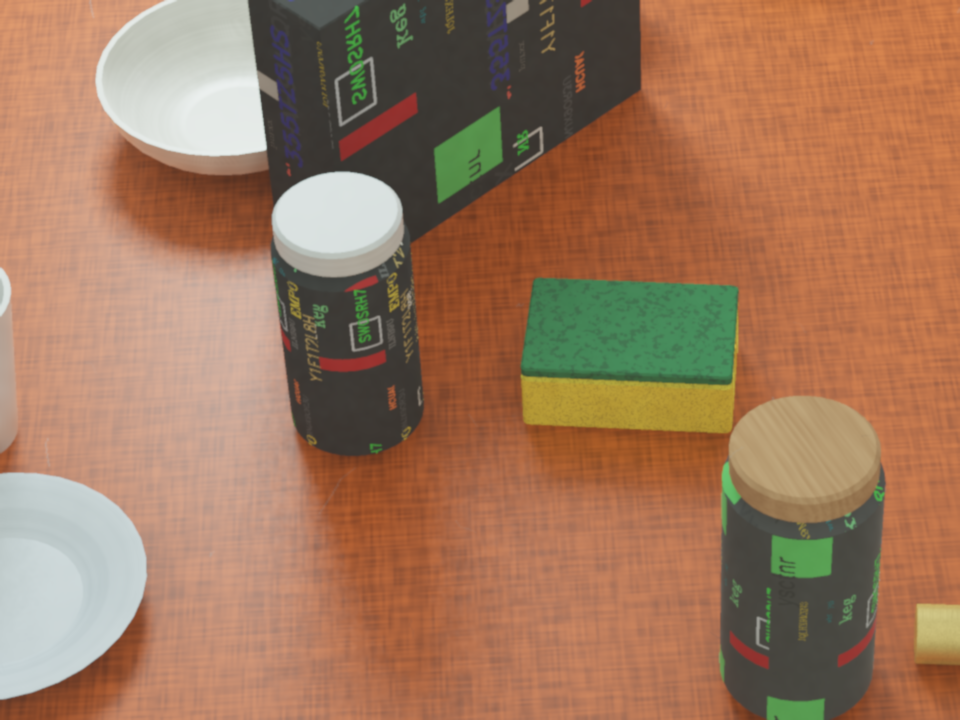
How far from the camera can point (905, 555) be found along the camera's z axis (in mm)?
1385

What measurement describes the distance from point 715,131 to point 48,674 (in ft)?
1.630

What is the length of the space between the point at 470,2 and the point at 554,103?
0.369 feet

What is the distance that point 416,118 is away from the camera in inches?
59.35

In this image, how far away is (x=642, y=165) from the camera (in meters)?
1.594

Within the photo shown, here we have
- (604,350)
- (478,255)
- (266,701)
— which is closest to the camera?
(266,701)

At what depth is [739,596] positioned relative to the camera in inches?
50.05

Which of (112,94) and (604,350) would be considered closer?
(604,350)

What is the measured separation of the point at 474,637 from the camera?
136.2 cm

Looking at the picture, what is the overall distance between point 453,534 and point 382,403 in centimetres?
7.1

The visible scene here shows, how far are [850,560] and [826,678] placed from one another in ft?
0.237

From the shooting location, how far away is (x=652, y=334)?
144.3 cm

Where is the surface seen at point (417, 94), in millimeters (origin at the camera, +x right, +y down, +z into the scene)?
(-31, -133, 1498)

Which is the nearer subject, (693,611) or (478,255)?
(693,611)

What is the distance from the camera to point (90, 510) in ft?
4.632

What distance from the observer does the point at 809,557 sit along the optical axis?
1.234 meters

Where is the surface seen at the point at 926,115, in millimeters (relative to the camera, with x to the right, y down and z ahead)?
(241, -132, 1613)
